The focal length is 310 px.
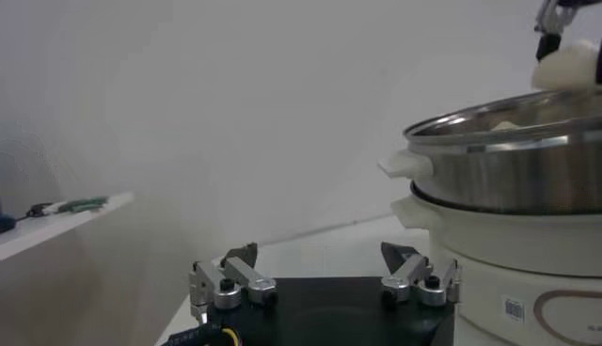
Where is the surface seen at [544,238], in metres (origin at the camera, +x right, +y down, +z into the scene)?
(0.193, 0.050, 0.245)

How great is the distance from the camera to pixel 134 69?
0.675 meters

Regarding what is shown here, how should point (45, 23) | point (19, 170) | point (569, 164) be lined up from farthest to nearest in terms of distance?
point (19, 170) → point (45, 23) → point (569, 164)

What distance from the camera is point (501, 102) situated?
1.498 feet

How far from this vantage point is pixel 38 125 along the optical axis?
2.305ft

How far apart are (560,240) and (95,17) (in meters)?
0.864

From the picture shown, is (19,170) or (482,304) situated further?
(19,170)

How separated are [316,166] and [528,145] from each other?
1.642 ft

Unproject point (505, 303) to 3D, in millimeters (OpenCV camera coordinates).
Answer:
(187, 118, 284)

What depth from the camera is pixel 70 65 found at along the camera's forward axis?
2.218 ft

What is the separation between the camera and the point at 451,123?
457 mm

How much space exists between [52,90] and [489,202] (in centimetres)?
86.7

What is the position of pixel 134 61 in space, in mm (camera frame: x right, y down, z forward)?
(-371, -251, 672)

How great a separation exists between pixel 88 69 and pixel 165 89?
0.174 metres

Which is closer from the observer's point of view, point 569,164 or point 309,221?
point 569,164

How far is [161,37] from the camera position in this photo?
2.170 ft

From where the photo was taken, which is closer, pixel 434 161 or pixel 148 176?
pixel 434 161

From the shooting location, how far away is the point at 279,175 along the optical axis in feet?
2.355

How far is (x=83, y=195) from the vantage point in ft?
2.398

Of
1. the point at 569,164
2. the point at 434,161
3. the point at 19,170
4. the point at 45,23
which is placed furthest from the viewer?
the point at 19,170

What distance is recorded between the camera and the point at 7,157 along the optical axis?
0.717 meters

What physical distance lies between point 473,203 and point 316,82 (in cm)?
47.3

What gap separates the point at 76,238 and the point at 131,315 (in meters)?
0.239
